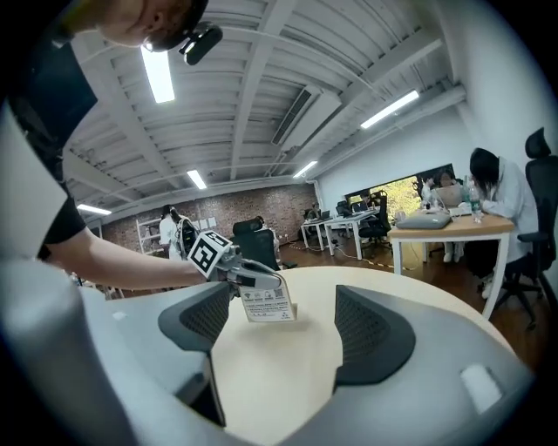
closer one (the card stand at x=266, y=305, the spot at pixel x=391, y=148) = card stand at x=266, y=305
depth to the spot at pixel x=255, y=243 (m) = 1.33
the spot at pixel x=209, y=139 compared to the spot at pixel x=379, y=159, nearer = spot at pixel x=209, y=139
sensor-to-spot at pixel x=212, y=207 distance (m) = 3.93
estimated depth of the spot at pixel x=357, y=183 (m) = 3.72
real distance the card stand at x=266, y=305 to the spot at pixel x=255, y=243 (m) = 1.10
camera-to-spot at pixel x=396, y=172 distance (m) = 2.62
